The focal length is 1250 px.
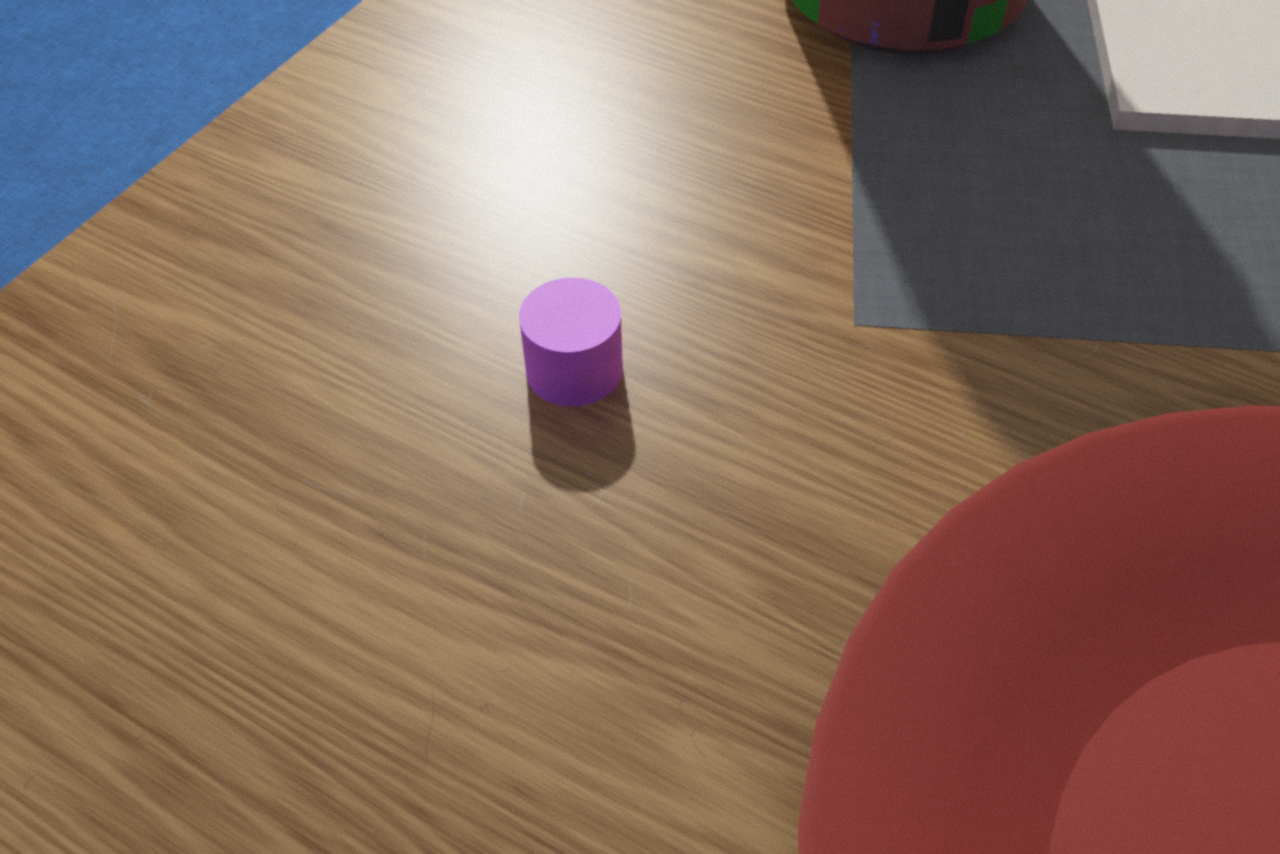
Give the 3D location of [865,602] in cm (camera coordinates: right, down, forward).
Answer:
(4.9, 3.8, 27.3)

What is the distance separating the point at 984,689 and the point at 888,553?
0.043 meters

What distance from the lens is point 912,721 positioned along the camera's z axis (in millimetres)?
237

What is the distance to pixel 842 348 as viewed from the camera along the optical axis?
1.045 ft

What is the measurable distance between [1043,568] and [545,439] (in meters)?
0.118

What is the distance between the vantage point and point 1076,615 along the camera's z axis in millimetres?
258

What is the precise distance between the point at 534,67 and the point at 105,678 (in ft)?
0.742

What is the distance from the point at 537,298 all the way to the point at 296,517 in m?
0.077

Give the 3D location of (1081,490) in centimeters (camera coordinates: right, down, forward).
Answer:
(9.4, 1.4, 26.5)

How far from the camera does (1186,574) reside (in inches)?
10.42

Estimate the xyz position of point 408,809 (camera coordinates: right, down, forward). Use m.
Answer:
(-0.046, 0.075, 0.245)

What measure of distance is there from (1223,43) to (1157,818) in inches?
10.10

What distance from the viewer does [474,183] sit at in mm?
360

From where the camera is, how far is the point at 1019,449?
0.298m

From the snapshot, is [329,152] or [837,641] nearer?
[837,641]

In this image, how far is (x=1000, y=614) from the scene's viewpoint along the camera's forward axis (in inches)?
9.95

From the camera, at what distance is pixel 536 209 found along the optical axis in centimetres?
35.3

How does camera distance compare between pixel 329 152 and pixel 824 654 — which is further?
pixel 329 152

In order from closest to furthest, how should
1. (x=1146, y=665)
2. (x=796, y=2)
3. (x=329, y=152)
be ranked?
(x=1146, y=665) → (x=329, y=152) → (x=796, y=2)

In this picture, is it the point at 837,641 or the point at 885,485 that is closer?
the point at 837,641

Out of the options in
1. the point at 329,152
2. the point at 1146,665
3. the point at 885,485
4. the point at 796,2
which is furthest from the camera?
the point at 796,2

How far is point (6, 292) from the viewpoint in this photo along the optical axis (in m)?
0.335

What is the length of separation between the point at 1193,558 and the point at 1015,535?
41 millimetres
